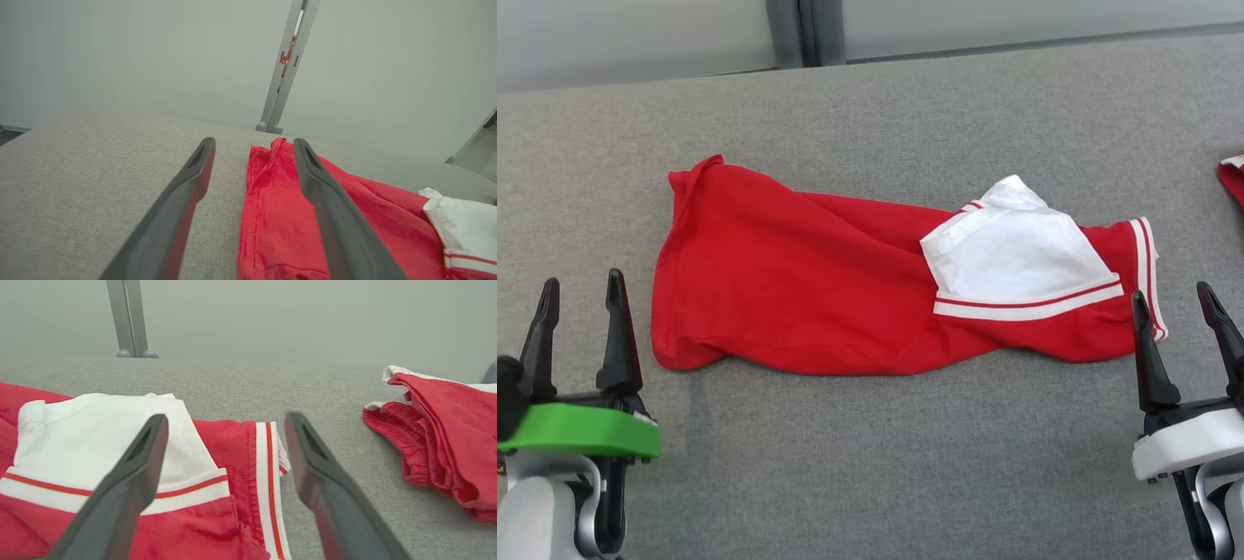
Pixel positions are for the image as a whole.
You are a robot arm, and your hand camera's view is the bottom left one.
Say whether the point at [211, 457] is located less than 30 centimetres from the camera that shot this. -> yes
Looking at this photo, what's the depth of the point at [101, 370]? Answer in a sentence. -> Seen from the camera, the point at [101, 370] lies at a depth of 36.4 centimetres.
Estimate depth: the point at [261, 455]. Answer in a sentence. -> In camera coordinates, the point at [261, 455] has a depth of 20.2 centimetres.
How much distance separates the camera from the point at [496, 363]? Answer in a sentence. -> The photo places the point at [496, 363] at a depth of 84.1 centimetres.
